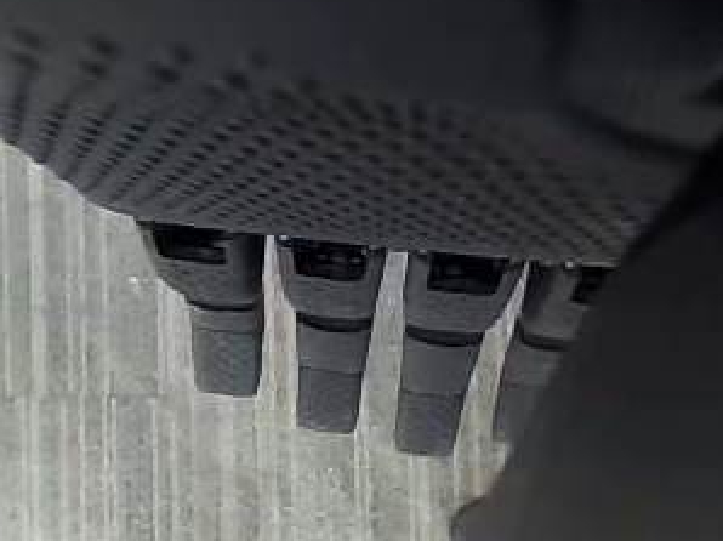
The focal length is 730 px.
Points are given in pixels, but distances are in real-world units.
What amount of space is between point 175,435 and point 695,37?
638 mm

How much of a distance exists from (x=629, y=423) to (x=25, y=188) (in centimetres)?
69.5

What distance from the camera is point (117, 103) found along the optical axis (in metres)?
0.078

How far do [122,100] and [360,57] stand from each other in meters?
0.027

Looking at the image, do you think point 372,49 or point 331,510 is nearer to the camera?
point 372,49

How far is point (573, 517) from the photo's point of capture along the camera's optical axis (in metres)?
0.080

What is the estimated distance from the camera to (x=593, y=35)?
61 mm

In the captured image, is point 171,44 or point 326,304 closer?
point 171,44

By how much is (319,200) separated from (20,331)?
647 mm

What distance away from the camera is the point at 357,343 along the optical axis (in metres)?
0.168

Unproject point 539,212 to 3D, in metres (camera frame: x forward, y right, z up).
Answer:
(0.094, 0.022, 0.007)

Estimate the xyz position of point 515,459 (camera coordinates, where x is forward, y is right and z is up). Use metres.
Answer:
(0.096, 0.020, -0.025)

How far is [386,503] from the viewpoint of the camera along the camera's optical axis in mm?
633

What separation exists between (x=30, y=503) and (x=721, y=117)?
702 millimetres

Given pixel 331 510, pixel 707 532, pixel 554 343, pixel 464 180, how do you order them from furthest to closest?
pixel 331 510 > pixel 554 343 > pixel 464 180 > pixel 707 532

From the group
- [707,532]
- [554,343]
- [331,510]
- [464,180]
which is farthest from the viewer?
[331,510]

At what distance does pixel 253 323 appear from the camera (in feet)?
0.558

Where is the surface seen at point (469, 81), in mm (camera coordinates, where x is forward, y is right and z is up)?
(68, 10, 17)

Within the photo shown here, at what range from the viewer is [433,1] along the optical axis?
59mm

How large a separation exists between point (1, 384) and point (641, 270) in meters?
0.687

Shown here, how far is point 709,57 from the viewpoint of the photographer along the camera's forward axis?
0.207 ft

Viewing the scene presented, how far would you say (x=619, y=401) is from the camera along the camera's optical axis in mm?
79

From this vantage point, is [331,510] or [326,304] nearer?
[326,304]
